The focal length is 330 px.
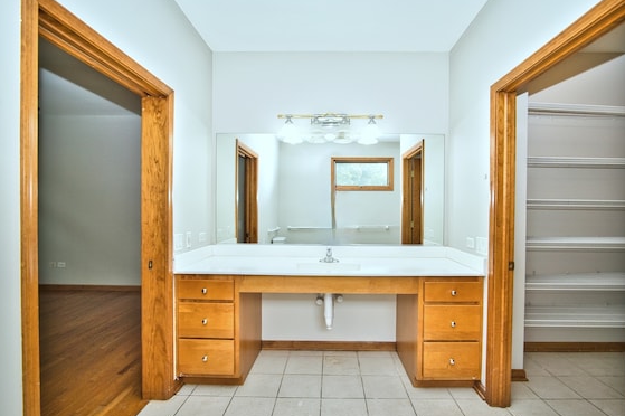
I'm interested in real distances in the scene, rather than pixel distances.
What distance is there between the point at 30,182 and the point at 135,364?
200 centimetres

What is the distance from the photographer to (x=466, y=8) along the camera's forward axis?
7.24 ft

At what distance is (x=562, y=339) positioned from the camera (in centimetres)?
283

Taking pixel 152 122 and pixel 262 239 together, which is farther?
pixel 262 239

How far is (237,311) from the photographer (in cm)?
225

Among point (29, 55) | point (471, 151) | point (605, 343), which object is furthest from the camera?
point (605, 343)

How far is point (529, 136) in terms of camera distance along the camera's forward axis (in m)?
2.72

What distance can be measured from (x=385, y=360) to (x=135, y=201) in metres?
4.13

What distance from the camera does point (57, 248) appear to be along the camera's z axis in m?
5.05

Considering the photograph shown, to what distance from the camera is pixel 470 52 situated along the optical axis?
7.81ft

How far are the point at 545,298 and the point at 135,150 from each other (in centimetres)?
531

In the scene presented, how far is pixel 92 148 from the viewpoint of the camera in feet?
16.5

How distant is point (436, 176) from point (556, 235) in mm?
1129

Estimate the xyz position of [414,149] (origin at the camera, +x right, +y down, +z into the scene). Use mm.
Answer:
(880, -503, 2831)

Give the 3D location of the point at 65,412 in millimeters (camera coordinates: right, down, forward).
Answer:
(-1461, 1212, 2015)

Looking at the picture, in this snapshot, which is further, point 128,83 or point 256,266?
point 256,266

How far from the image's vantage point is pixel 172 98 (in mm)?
2233

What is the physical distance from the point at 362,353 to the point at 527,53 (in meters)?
2.43

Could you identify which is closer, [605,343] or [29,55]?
[29,55]

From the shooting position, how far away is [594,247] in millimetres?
2380

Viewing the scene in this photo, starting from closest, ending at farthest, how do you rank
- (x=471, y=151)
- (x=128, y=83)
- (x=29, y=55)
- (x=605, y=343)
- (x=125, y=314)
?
(x=29, y=55) < (x=128, y=83) < (x=471, y=151) < (x=605, y=343) < (x=125, y=314)

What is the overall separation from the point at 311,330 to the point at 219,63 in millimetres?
2426

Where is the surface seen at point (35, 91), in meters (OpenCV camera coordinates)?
(-0.98, -0.42, 1.24)
